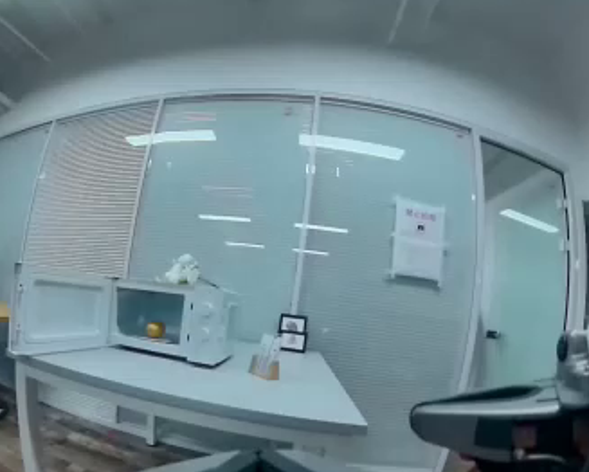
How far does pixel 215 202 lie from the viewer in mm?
1648

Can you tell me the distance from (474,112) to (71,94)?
125.24 inches

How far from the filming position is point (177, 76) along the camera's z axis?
192.6 cm

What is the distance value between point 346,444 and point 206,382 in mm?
372

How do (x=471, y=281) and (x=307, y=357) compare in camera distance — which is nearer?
(x=307, y=357)

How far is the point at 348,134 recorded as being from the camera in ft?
5.86

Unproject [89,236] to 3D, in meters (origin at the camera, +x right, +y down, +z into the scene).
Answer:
(-1.395, -0.075, 1.601)

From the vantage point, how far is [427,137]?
5.920 feet

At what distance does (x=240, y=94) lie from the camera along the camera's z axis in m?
1.85

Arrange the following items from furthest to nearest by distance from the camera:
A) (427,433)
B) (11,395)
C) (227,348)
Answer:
(11,395), (227,348), (427,433)

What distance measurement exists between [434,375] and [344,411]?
119.9 centimetres

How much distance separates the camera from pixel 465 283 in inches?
61.11

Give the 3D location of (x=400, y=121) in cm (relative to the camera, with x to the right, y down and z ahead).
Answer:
(70.0, -77.6, 183.0)

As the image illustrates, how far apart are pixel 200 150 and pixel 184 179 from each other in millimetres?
220

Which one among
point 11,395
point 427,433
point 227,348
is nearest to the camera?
point 427,433

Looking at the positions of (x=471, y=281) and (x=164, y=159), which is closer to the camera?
(x=471, y=281)

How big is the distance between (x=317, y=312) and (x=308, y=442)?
1.04 m

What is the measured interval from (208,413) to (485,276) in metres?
1.87

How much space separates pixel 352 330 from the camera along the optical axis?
4.780ft

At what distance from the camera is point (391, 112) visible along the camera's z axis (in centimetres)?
184.6

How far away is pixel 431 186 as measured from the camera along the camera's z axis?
67.22 inches

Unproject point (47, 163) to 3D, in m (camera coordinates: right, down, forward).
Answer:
(-1.961, -0.755, 1.786)
